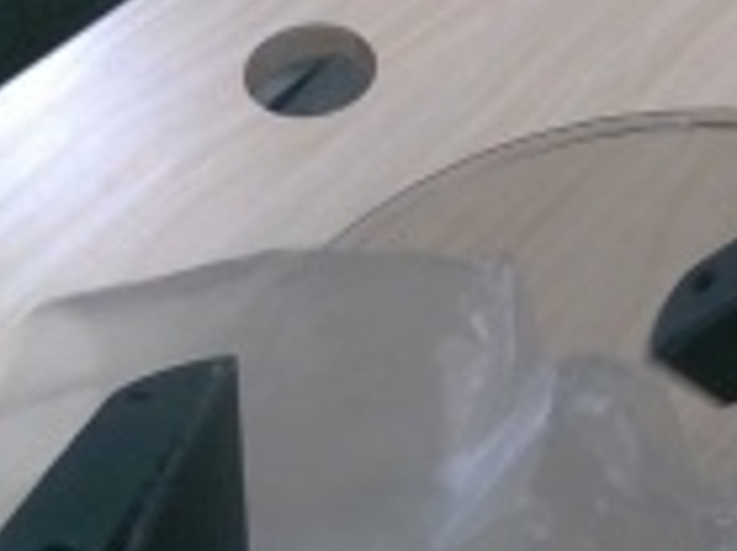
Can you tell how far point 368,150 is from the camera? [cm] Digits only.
41.6
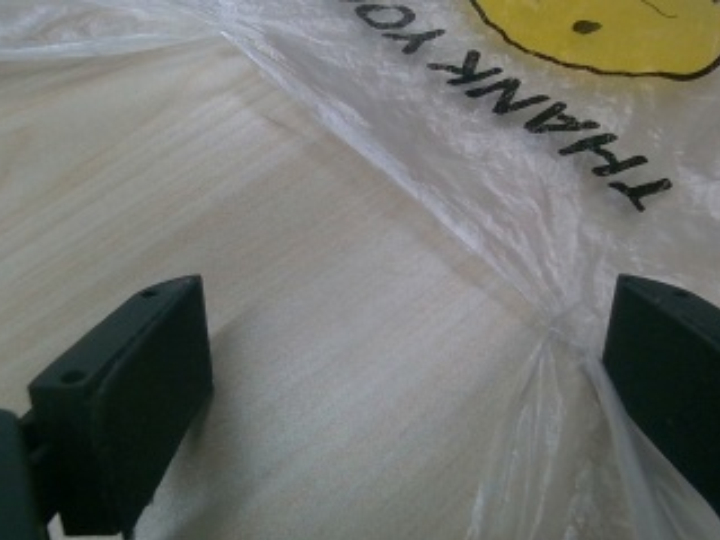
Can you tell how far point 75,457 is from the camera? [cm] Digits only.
6.6
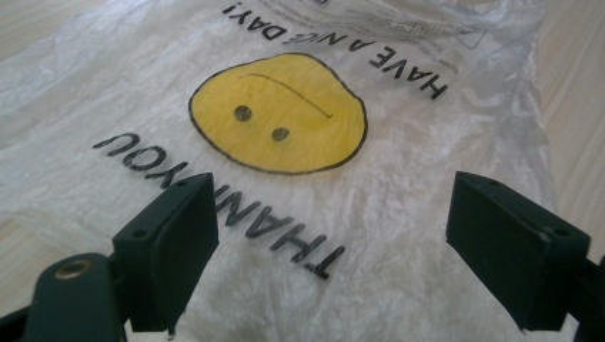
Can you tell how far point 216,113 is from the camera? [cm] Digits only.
16.0
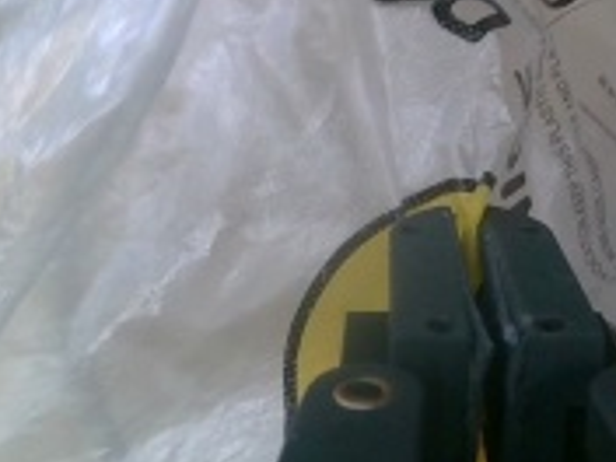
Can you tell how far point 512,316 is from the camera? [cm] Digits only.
8.1
